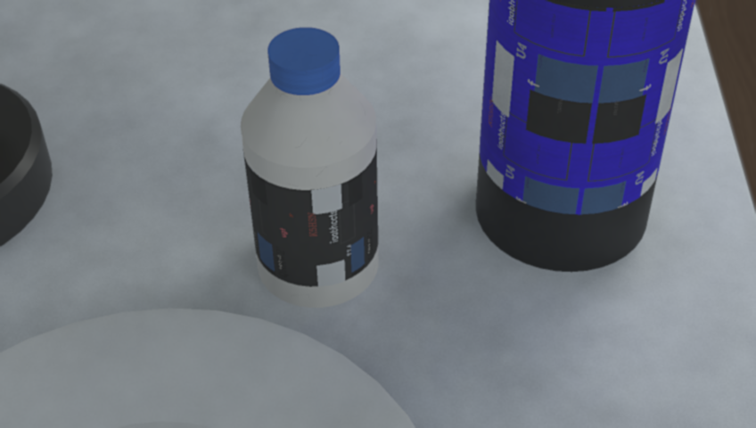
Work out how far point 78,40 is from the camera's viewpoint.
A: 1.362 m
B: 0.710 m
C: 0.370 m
B
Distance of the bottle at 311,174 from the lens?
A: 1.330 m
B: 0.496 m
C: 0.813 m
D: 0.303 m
B
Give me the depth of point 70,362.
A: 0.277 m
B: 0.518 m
B
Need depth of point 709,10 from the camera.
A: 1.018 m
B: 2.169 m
B
